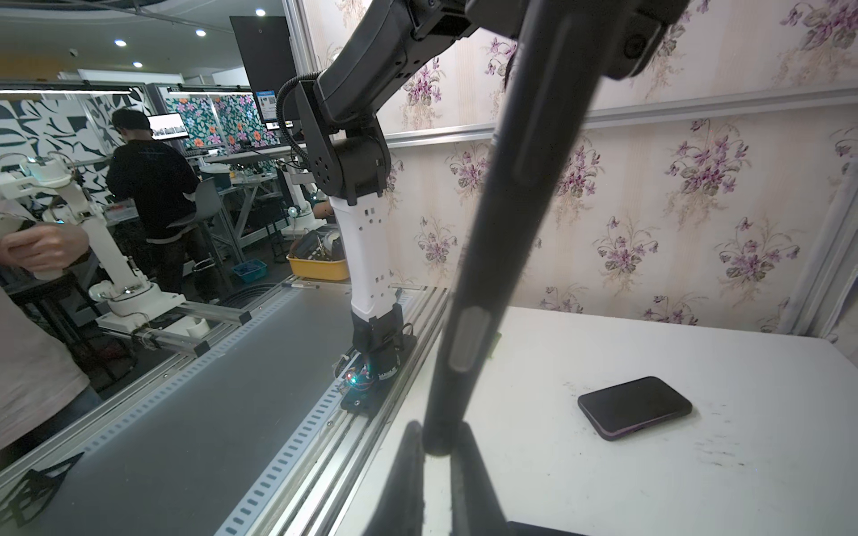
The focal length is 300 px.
Q1. Please say whether the black phone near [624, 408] is too wide for gripper fingers that open to 9 cm. Return a boolean.
A1. false

Q2. In this wrist photo, which way must the black phone be shifted sideways to sit at the horizontal centre?
A2. left

